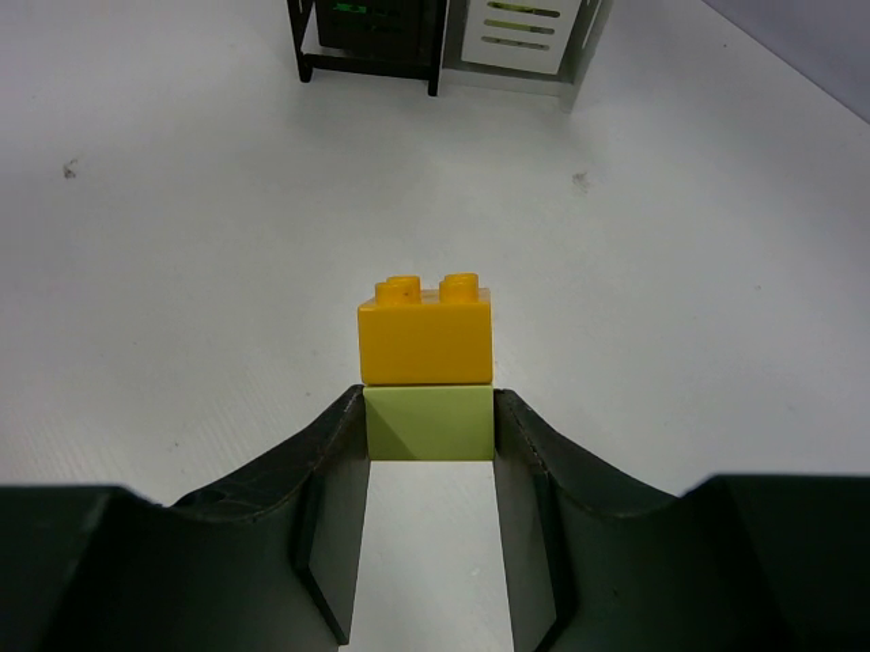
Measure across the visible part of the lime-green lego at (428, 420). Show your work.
Actual size ≈ 1.9 cm
Opposite edges: (428, 385), (429, 459)
Size in the image = √((429 − 428)² + (459 − 385)²) = 74 px
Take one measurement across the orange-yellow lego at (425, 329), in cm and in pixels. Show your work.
Actual size ≈ 3.1 cm
Opposite edges: (359, 332), (491, 328)
Size in the image = √((491 − 359)² + (332 − 328)²) = 132 px
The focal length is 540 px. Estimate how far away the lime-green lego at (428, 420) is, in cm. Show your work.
Depth = focal length × actual size ÷ size in the image = 540 × 1.9 ÷ 74 = 13.9 cm
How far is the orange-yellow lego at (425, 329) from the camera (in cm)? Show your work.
Depth = focal length × actual size ÷ size in the image = 540 × 3.1 ÷ 132 = 12.7 cm
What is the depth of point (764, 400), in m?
0.320
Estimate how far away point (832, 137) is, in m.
0.430
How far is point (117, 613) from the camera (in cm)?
3.8
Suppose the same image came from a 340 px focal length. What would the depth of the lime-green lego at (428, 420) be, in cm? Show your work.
Depth = focal length × actual size ÷ size in the image = 340 × 1.9 ÷ 74 = 8.7 cm
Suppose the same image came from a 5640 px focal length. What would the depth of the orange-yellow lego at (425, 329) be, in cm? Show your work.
Depth = focal length × actual size ÷ size in the image = 5640 × 3.1 ÷ 132 = 132.5 cm
